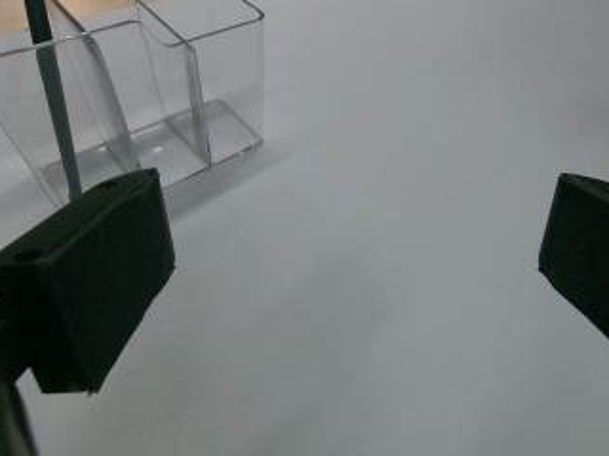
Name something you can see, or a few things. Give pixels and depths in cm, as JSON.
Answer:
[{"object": "organizer", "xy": [134, 90], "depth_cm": 19.0}]

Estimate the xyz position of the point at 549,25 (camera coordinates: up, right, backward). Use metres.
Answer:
(0.216, 0.260, -0.419)

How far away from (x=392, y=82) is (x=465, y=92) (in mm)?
61

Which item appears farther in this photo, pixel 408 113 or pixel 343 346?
pixel 408 113

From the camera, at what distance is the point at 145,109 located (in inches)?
7.90

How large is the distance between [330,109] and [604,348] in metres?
0.230

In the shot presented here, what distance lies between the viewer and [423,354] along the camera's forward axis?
198 millimetres

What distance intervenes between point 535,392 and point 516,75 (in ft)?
0.929

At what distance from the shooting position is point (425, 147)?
0.944 ft

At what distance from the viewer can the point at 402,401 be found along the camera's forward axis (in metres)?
0.184

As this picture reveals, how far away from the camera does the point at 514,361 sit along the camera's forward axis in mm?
198

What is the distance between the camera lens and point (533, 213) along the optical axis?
25.8cm

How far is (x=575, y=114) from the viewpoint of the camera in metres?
0.326

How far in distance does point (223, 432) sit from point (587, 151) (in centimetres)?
31.4

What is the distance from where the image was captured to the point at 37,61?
6.19 inches

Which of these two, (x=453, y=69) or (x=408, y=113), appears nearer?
(x=408, y=113)

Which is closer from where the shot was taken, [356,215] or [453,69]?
[356,215]

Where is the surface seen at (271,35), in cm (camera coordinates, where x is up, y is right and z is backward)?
(17.0, -2.9, -36.4)
